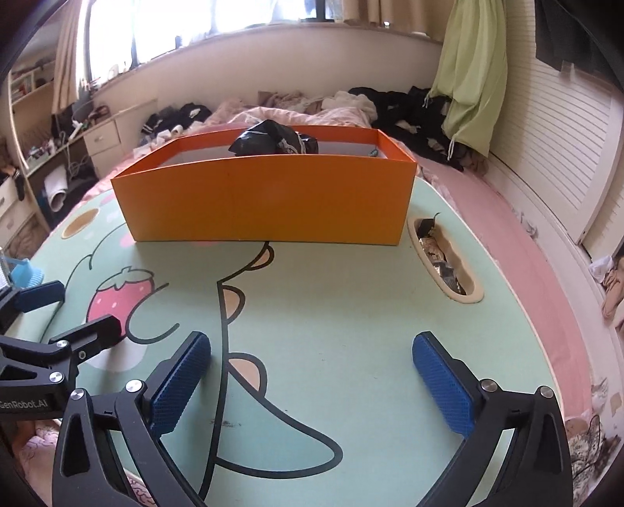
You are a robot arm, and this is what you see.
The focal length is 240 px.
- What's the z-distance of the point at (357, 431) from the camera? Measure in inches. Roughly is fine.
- 3 inches.
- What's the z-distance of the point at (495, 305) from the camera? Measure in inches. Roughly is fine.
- 5 inches.
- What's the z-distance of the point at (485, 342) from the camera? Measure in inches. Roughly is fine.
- 4 inches.
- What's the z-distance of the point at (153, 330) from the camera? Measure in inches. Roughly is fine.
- 5 inches.
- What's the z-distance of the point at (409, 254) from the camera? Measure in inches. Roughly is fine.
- 7 inches.
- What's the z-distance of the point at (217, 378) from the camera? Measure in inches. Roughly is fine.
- 4 inches.
